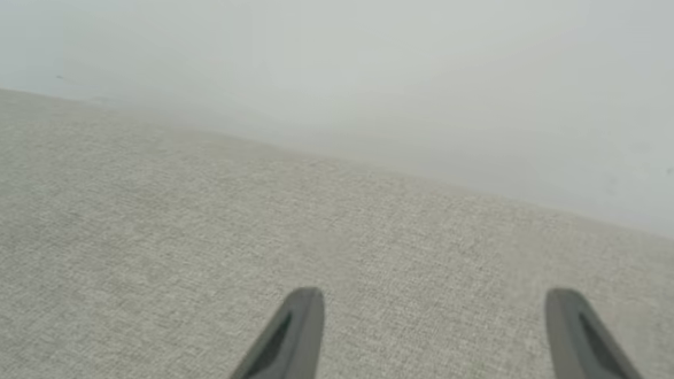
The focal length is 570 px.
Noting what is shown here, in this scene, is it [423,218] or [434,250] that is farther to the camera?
[423,218]

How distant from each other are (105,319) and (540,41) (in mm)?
351

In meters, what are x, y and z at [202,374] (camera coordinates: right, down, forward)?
(-0.049, 0.068, 0.207)

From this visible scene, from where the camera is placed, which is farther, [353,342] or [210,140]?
[210,140]

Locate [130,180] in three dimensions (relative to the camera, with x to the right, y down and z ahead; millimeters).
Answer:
(-118, -4, 349)

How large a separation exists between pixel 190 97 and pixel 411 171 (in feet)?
0.855

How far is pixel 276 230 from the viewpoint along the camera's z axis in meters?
0.291

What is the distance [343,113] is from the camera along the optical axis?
549 millimetres

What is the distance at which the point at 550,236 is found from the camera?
28.5 centimetres

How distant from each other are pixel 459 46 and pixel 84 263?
0.320 meters

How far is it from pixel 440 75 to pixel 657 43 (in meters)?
0.170

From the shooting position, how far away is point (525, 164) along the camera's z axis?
473mm

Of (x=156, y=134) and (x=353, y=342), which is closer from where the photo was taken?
(x=353, y=342)

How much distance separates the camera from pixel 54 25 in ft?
2.307

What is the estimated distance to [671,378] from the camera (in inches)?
7.36

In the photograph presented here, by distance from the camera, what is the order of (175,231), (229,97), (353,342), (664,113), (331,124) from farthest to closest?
(229,97)
(331,124)
(664,113)
(175,231)
(353,342)

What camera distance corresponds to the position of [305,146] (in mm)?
593

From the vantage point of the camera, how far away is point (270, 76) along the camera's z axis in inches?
22.62

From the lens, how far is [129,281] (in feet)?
0.849

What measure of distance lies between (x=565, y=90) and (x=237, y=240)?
0.287m

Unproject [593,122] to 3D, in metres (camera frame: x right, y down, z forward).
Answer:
(0.200, -0.055, 0.428)

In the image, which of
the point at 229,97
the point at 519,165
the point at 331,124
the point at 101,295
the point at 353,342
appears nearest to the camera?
the point at 353,342

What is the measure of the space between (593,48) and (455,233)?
0.215 meters
